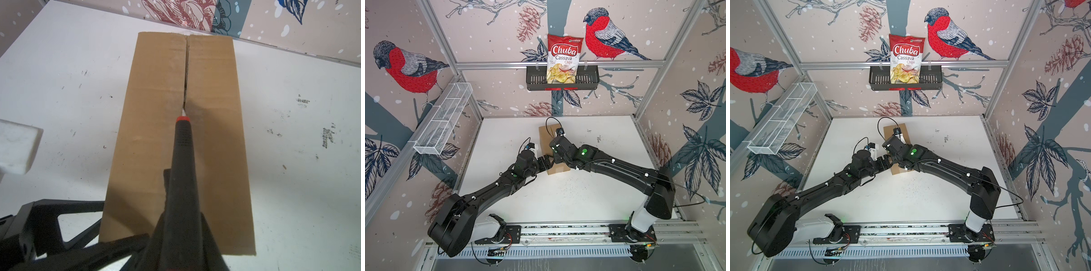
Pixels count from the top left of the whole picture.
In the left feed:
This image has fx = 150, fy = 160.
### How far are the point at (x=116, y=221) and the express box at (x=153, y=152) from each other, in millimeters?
~64 millimeters

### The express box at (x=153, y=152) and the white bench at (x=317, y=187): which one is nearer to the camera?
the express box

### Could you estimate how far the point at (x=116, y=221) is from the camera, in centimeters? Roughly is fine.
~13 centimeters

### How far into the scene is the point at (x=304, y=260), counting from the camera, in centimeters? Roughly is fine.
~26 centimeters

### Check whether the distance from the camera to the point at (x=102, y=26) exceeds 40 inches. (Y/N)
N

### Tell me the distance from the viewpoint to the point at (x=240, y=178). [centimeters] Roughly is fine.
~15 centimeters

